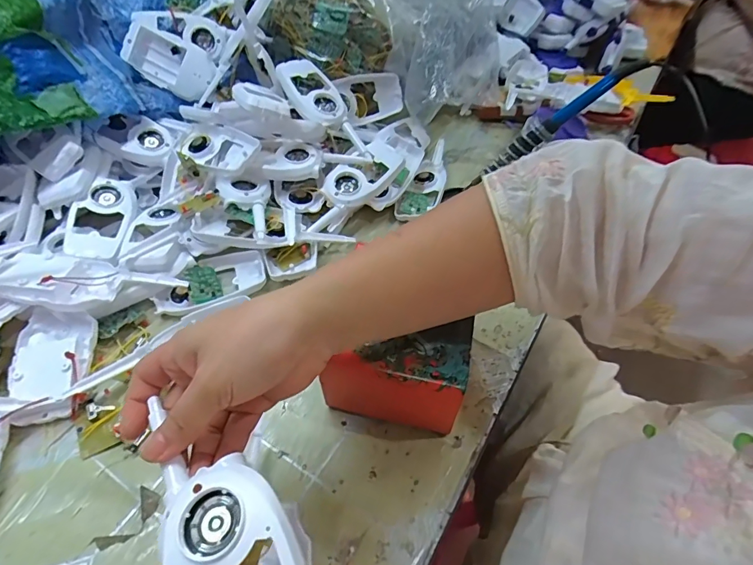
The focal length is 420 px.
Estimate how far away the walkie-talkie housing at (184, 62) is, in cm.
53.1
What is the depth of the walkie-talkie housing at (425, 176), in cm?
54.9
